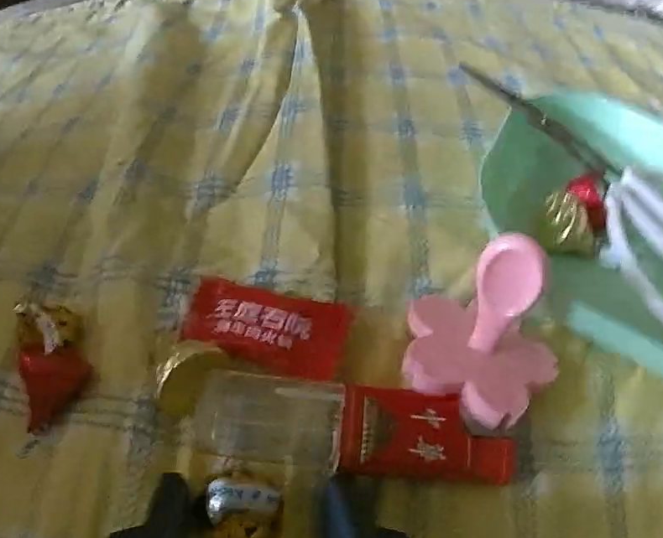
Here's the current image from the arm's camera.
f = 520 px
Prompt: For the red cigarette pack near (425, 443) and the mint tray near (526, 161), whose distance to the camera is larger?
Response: mint tray

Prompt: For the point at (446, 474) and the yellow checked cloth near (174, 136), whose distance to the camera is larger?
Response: yellow checked cloth near (174, 136)

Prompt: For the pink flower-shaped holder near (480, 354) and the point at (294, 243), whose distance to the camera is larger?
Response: point at (294, 243)

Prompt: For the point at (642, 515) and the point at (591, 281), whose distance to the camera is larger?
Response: point at (591, 281)

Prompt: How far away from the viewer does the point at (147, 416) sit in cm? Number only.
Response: 13.0

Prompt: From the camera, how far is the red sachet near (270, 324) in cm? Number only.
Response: 14.2

